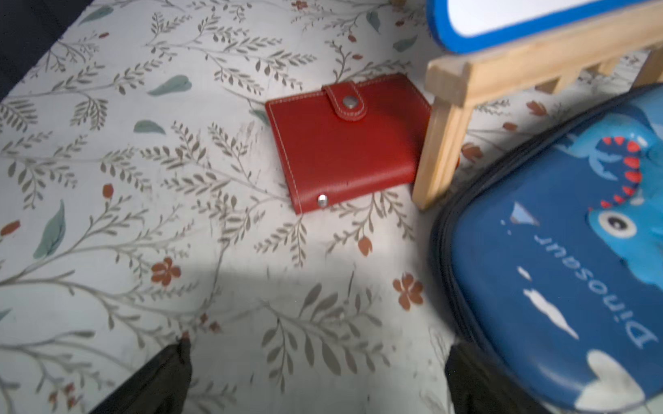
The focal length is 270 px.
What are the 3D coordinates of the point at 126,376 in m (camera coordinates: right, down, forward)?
(-0.088, 0.068, 0.112)

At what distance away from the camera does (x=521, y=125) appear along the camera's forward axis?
0.19 metres

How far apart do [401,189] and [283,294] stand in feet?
0.28

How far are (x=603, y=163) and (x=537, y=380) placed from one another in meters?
0.10

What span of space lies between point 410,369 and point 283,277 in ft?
0.23

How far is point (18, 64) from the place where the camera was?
0.20 m

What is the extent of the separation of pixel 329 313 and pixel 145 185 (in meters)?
0.12

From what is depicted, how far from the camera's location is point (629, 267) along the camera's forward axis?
116 millimetres

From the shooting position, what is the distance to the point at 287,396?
0.381ft

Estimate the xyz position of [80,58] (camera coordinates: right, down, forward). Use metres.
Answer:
(-0.187, -0.104, 0.190)

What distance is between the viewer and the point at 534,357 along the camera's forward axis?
3.96 inches

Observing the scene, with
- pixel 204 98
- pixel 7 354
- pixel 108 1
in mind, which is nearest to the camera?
pixel 7 354

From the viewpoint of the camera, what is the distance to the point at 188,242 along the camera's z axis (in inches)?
5.46

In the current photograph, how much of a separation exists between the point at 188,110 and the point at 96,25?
12.6 cm

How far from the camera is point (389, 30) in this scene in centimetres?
22.9

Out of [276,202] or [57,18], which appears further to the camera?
[57,18]

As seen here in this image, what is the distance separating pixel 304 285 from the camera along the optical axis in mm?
136

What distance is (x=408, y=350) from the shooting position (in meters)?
0.13

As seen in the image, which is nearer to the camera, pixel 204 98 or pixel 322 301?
pixel 322 301

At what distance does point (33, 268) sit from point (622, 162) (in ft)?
0.96

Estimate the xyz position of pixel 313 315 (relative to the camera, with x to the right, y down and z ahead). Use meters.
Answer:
(-0.009, 0.049, 0.131)

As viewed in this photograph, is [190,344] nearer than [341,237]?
Yes

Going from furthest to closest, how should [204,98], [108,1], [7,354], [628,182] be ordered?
[108,1] → [204,98] → [628,182] → [7,354]
